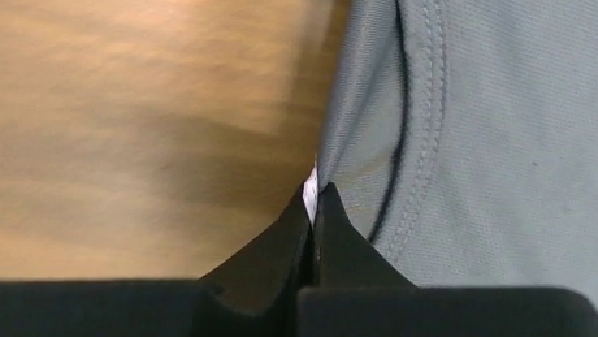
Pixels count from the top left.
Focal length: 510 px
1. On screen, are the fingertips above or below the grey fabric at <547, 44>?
below
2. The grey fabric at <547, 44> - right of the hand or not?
yes
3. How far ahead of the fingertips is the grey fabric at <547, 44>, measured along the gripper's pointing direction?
0.040 m
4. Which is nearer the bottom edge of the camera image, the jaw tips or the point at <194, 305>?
the point at <194, 305>
